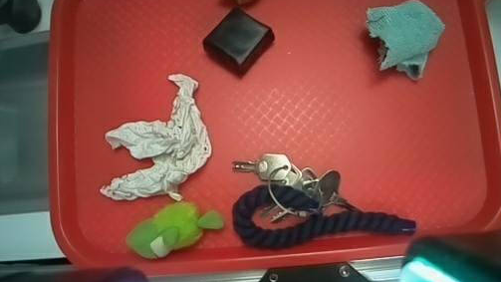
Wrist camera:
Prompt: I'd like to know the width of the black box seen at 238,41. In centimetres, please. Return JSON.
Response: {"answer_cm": 4.3}

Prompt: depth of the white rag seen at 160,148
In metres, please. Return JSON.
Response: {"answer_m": 0.274}

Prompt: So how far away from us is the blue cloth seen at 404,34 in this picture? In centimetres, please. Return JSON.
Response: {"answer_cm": 26.9}

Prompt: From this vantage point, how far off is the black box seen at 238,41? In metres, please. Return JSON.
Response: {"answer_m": 0.280}

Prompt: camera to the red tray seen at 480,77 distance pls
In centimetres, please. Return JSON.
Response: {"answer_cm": 29.6}

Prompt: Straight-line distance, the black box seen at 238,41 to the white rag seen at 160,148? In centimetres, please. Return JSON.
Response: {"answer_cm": 11.3}

